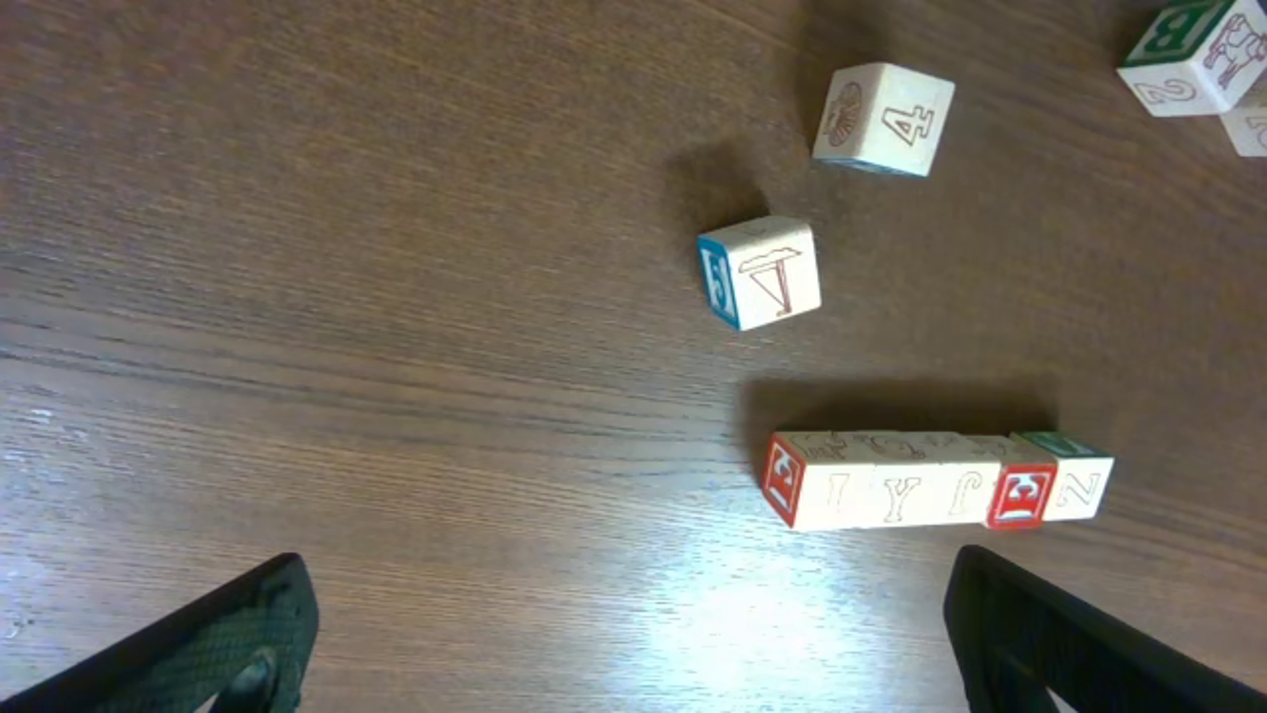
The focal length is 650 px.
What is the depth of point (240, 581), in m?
0.081
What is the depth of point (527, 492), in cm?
25.1
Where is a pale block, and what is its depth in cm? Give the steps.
Pixel: (885, 109)
Endpoints: (825, 104), (942, 135)
Size in the image = √((942 − 825)² + (135 − 104)²) = 121 px
True size ≈ 4.0 cm
Distance = focal length × true size ÷ size in the image = 650 × 4.0 ÷ 121 = 21.5 cm
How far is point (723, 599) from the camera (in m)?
0.290
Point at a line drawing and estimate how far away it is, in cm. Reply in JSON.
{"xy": [767, 264], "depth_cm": 21.2}
